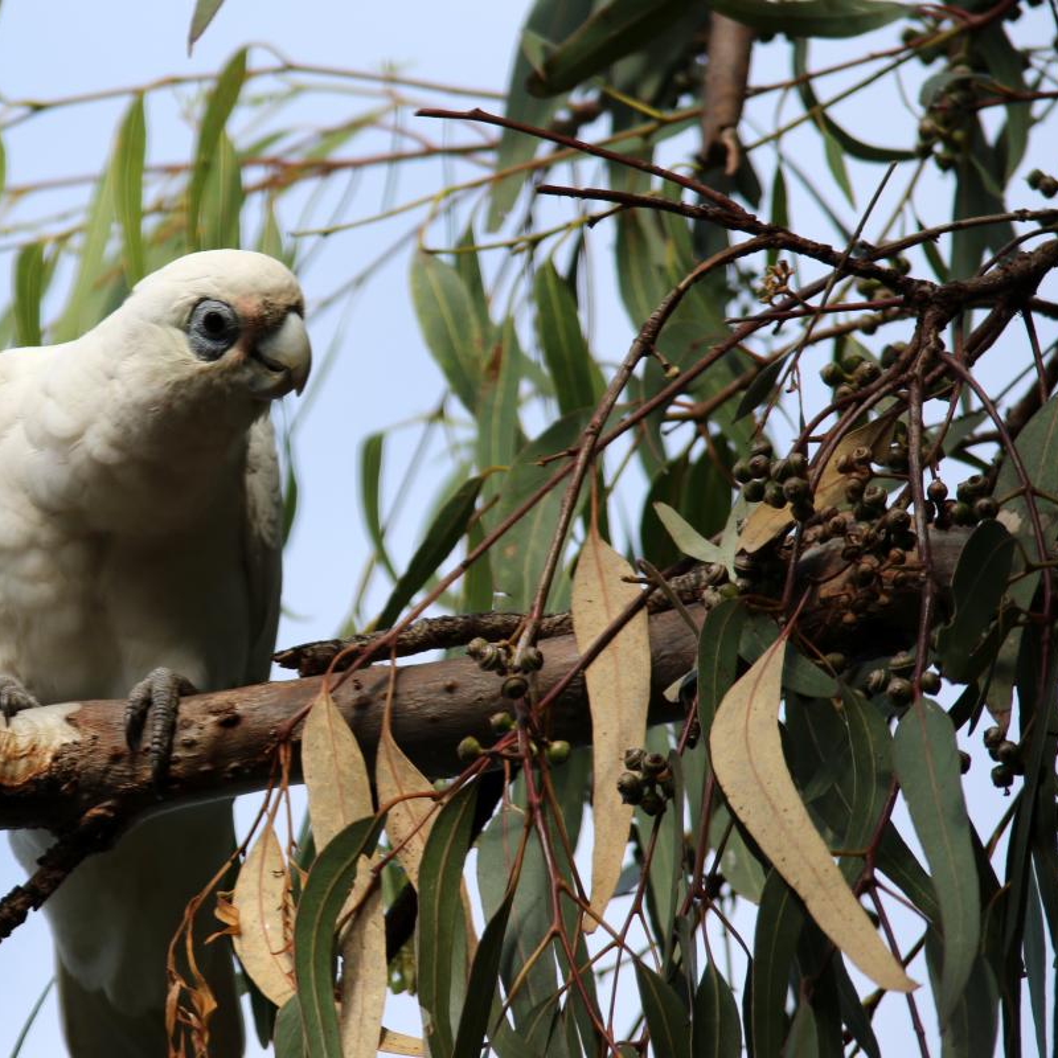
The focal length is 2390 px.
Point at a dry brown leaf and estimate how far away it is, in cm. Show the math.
Position in the image: (610, 701)
Edges: (597, 530), (597, 923)
Apparent size = 923 - 530 = 393 px
Physical size ≈ 16.6 cm
Depth = focal length · physical size / apparent size = 2390 · 16.6 / 393 = 101.0 cm
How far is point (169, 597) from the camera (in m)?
1.365
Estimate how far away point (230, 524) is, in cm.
137.8
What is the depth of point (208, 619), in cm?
138.5
